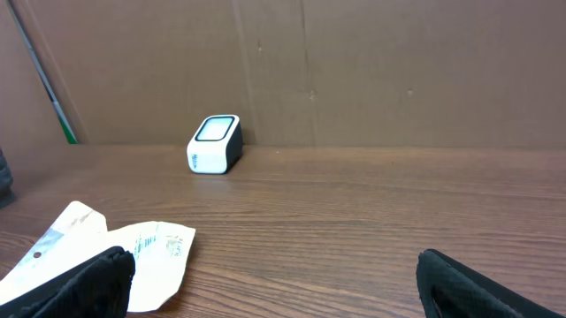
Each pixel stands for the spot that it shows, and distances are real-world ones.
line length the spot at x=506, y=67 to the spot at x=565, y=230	0.278 meters.
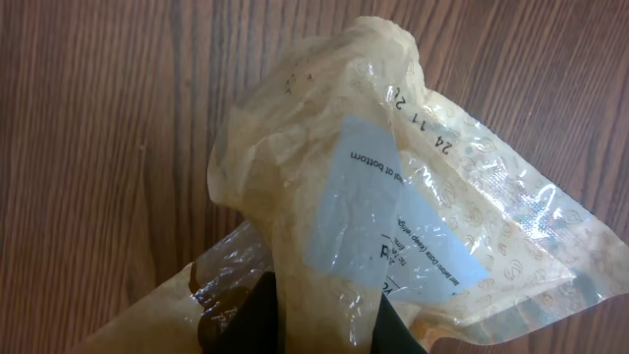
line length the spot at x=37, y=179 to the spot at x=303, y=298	0.229 meters.
